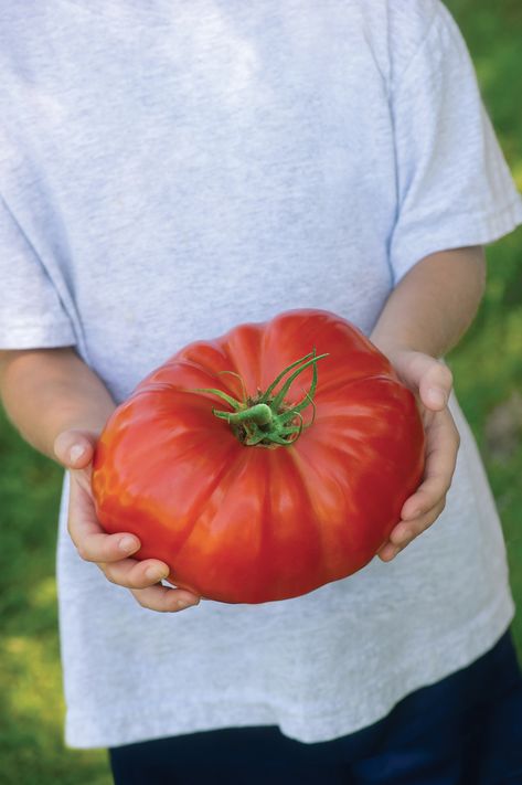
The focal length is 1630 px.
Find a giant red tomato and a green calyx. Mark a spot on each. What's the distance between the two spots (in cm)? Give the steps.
Giant red tomato: at (262, 458), depth ≈ 68.9 cm
Green calyx: at (269, 409), depth ≈ 68.4 cm
Gap across the image ≈ 2.1 cm
Depth gap = 68.9 − 68.4 = 0.5 cm
Straight-line distance = √(gap across the image² + depth gap²) = √(2.1² + 0.5²) = 2.2 cm
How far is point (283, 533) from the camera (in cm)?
68.0
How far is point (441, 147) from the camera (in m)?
0.857
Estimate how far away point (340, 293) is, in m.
0.861
